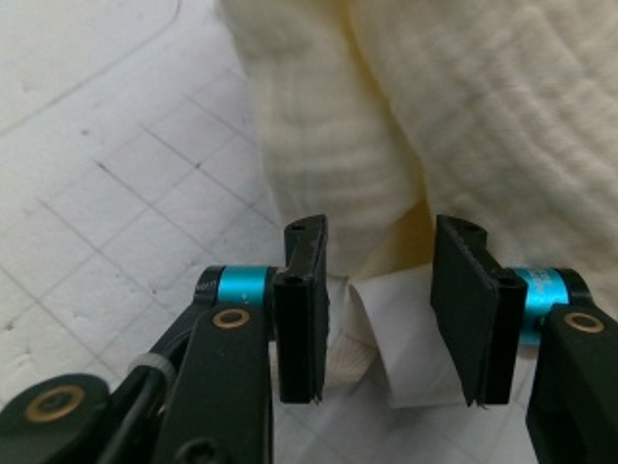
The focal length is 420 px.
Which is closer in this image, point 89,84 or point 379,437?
point 379,437

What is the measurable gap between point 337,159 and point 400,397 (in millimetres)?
54

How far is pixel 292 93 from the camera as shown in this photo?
0.097m

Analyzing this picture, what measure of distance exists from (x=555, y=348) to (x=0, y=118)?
0.567 ft

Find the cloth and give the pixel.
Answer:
(510, 136)

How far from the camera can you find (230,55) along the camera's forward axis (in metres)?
0.174

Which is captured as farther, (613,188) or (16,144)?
(16,144)

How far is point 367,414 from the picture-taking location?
109 mm

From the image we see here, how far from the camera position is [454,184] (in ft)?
0.304

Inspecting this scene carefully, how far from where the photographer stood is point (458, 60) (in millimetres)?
94

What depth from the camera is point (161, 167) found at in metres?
0.142

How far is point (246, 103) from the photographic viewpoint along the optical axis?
0.162 meters

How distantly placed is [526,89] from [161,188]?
0.109 meters

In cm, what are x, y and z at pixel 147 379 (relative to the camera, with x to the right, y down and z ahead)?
(-2.4, 2.2, 6.3)

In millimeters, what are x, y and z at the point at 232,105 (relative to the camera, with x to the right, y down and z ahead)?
(-29, -48, 161)

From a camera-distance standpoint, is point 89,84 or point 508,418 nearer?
point 508,418

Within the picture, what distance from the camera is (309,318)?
70 mm

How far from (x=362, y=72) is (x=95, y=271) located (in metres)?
0.090
